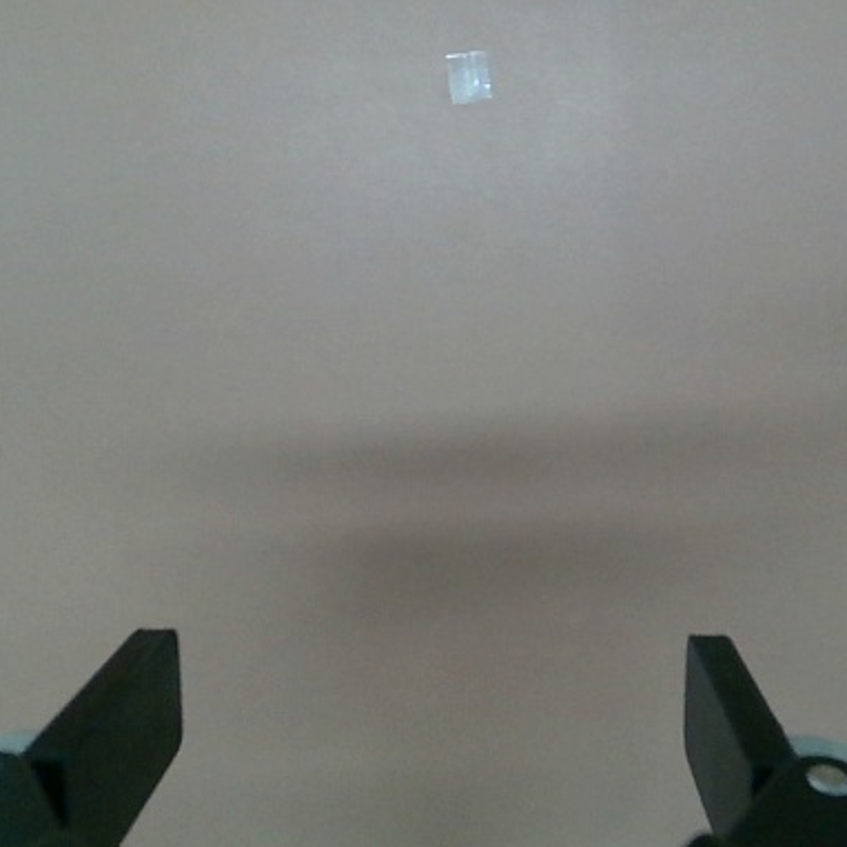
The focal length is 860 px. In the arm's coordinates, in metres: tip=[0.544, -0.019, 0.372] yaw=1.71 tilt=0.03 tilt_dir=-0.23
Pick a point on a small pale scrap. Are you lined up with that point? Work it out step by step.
Small pale scrap: pixel (471, 83)
Spot straight below the gripper: (481, 354)
Error right in the picture ≈ -0.003 m
Error up in the picture ≈ 0.168 m
Picture right, in the arm's axes = (cos(yaw), sin(yaw)) = (cos(1.71), sin(1.71)) = (-0.139, 0.990)
Picture up, in the arm's axes = (-sin(yaw), cos(yaw)) = (-0.990, -0.139)
Move = error right × picture right + error up × picture up = -0.003 × (-0.139, 0.990) + 0.168 × (-0.990, -0.139) = (-0.166, -0.026) m
New position = tip + move = (0.544, -0.019) + (-0.166, -0.026) = (0.378, -0.045) m
Length of the move = √((-0.166)² + (-0.026)²) = 0.168 m
Lined up (within 0.02 m)? 0.168 ≥ 0.02, so no
